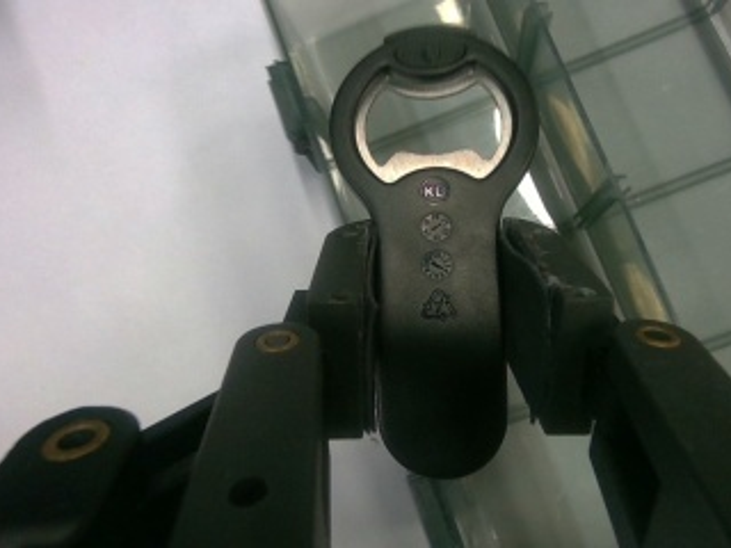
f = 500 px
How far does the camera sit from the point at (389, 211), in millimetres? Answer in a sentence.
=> The point at (389, 211) has a depth from the camera of 91mm.
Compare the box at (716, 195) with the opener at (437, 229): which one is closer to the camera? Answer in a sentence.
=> Measured from the camera, the closer of the box at (716, 195) and the opener at (437, 229) is the opener.
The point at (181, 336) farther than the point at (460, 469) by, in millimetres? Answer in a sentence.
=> The additional distance from the camera to the point at (181, 336), beyond the point at (460, 469), is 83mm.
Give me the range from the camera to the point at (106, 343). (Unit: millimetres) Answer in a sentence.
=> From where the picture was taken, the point at (106, 343) is about 183mm away.
